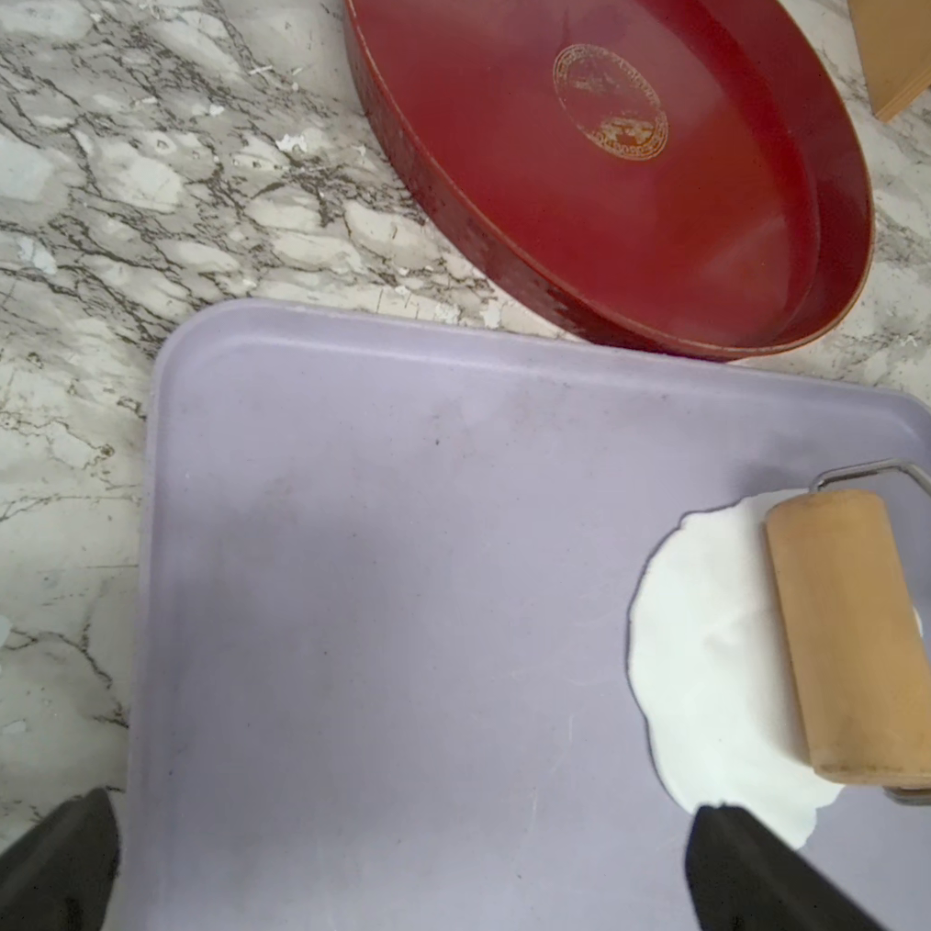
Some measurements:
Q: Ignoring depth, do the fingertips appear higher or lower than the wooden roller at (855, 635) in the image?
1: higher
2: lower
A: 2
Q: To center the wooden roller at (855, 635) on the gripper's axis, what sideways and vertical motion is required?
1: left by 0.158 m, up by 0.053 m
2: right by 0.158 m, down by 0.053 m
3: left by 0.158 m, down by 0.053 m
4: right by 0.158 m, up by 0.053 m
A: 2
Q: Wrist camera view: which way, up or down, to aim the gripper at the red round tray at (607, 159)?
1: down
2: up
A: 2
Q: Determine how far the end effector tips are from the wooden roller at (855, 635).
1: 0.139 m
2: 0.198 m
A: 2
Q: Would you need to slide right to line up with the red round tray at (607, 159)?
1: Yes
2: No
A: 1
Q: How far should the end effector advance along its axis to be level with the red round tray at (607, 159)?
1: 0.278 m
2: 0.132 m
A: 1
